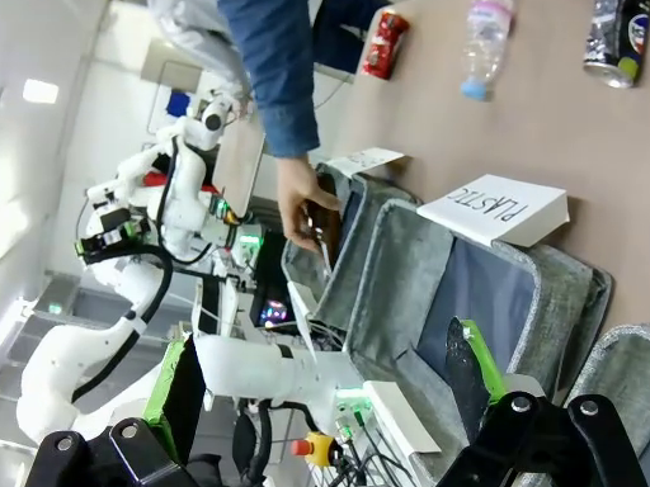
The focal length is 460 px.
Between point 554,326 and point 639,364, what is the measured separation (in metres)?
0.077

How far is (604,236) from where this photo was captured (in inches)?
14.28

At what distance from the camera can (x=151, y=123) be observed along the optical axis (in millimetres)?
5738

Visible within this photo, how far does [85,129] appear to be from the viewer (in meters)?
5.421

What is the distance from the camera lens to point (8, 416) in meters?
3.308

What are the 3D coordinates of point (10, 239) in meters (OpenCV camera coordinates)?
(-3.096, -0.027, 3.827)

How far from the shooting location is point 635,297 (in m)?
0.321

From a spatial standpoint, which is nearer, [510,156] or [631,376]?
[631,376]

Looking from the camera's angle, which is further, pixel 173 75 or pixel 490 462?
pixel 173 75

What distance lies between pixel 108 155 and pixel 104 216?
5.475 metres

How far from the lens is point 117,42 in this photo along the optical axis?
5325 millimetres

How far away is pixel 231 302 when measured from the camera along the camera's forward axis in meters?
2.039

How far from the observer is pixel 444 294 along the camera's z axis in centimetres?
56.6

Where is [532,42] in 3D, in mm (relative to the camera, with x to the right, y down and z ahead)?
(252, -240, 482)

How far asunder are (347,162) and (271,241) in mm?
1255

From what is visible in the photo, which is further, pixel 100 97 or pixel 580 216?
pixel 100 97

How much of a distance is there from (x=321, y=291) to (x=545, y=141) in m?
0.481

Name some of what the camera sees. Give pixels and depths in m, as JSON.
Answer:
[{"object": "red can", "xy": [386, 43], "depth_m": 0.778}]
